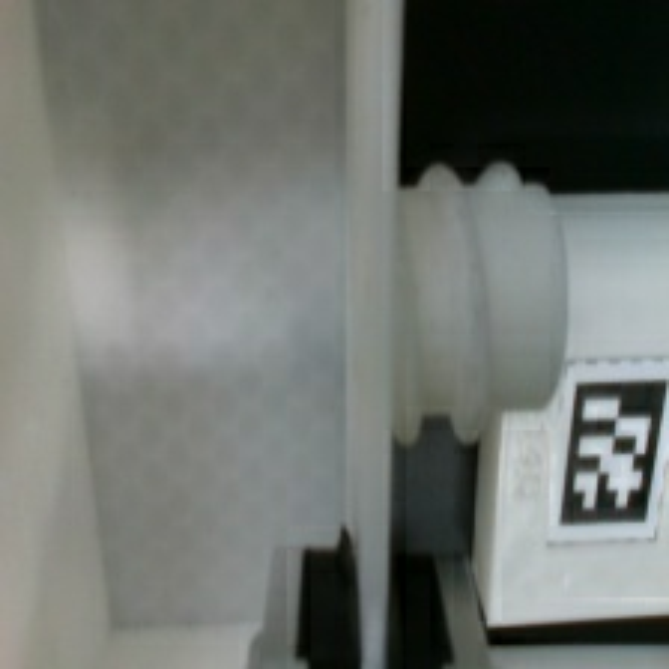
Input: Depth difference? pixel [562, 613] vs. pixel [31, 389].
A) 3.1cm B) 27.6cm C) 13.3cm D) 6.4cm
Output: A) 3.1cm
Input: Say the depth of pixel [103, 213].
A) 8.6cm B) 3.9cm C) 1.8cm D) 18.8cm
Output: A) 8.6cm
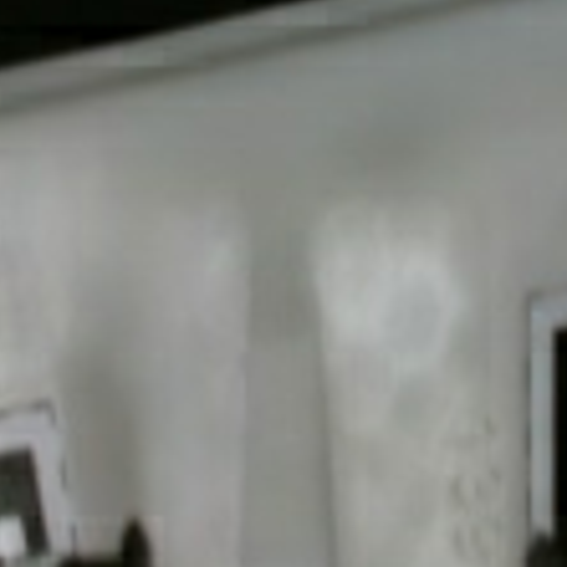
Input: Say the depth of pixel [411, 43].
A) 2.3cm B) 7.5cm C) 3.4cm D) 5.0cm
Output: B) 7.5cm
